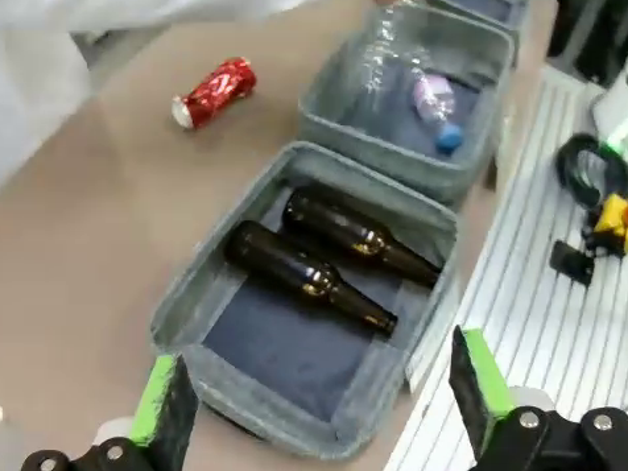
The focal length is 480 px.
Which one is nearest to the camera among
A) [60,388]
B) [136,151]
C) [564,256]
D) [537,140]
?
[60,388]

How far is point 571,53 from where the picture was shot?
1.768 m

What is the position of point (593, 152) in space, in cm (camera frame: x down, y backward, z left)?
(-16.0, -82.3, -55.0)

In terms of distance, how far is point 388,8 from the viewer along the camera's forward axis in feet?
2.215

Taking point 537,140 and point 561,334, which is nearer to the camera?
point 561,334

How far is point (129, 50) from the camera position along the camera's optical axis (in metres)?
1.914

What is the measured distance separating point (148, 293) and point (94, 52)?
6.058 ft

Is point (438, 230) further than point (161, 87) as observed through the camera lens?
No

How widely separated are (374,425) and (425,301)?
6.45 inches

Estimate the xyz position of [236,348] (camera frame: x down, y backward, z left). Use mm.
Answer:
(119, -489, 80)

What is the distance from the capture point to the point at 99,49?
1.919m

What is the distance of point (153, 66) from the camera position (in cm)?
69.7

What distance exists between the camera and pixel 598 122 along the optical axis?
2.809 ft

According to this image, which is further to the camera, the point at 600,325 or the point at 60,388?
the point at 600,325

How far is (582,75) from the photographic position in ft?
6.260

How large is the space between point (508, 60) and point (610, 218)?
1.130ft

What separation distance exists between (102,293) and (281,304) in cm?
20.9

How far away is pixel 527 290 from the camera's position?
701 millimetres

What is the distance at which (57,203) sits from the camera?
1.859ft

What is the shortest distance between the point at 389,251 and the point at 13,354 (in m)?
0.448

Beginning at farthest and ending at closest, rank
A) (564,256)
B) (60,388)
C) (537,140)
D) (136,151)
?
(537,140)
(564,256)
(136,151)
(60,388)

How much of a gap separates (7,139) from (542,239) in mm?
883

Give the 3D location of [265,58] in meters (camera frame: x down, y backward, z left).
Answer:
(-0.278, -0.716, 0.075)
